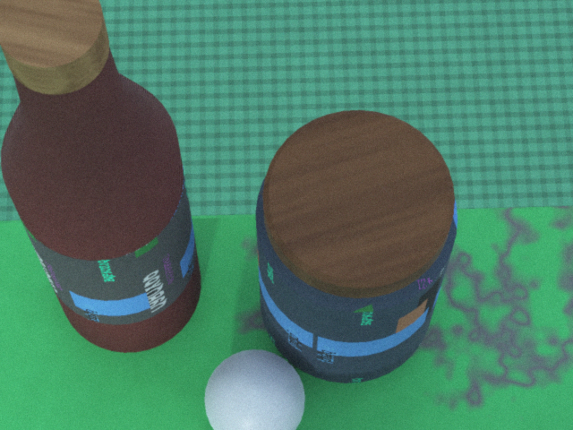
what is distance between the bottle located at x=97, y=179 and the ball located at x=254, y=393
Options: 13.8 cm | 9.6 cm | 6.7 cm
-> 13.8 cm
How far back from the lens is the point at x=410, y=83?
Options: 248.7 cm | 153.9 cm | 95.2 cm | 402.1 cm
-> 153.9 cm
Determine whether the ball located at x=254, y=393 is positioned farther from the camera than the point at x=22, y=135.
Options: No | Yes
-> Yes
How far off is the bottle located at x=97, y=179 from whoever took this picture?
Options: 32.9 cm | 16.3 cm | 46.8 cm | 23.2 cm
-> 46.8 cm
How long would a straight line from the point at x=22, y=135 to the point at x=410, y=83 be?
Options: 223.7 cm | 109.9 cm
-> 109.9 cm
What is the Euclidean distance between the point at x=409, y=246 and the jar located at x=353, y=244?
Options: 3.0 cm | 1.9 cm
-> 1.9 cm
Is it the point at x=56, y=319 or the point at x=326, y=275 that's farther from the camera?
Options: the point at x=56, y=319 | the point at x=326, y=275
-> the point at x=56, y=319
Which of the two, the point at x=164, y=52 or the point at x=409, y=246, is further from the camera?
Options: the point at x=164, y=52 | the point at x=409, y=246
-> the point at x=164, y=52
